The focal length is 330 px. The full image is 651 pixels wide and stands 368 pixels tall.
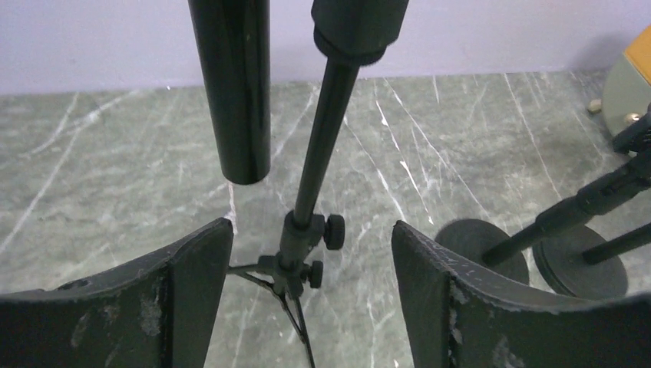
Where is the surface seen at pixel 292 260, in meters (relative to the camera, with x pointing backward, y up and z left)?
(-0.222, -0.050, 0.022)

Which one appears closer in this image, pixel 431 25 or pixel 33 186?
pixel 33 186

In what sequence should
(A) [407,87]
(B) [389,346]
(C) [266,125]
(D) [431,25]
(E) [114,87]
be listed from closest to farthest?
(C) [266,125]
(B) [389,346]
(E) [114,87]
(D) [431,25]
(A) [407,87]

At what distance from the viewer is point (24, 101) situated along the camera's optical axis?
1.260 ft

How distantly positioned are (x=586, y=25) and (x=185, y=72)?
647 mm

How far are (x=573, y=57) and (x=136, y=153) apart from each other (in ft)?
2.449

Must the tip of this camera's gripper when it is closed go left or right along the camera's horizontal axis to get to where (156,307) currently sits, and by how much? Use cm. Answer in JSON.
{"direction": "left", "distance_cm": 3.6}

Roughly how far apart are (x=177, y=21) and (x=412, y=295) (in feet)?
1.317

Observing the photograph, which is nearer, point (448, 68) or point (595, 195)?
point (595, 195)

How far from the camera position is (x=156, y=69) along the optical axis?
1.366 ft

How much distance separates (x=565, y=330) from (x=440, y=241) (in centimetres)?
34.2

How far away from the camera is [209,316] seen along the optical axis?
0.121 meters

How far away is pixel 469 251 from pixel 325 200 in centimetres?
16.9

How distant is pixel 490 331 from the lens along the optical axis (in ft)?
0.200

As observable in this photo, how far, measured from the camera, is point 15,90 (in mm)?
387

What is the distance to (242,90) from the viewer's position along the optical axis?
17.1 cm

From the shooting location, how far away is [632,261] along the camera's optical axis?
0.419 metres

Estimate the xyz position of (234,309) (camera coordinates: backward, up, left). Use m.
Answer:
(-0.307, -0.115, 0.084)

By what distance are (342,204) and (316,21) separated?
1.023ft

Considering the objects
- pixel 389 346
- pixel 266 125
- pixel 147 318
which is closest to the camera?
pixel 147 318

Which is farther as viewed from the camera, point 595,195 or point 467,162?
point 467,162

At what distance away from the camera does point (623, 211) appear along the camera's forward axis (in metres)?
0.463

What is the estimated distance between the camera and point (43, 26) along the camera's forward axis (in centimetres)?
34.6

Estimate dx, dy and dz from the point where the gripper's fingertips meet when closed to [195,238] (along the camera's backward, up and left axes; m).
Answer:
(0.035, -0.001, 0.039)

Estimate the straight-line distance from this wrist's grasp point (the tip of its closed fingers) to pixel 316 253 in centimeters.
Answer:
20.7

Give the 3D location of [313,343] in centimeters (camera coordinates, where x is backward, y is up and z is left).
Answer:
(-30.4, -14.5, 1.0)

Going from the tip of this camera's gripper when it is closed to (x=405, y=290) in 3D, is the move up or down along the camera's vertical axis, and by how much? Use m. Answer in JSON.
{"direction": "down", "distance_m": 0.021}
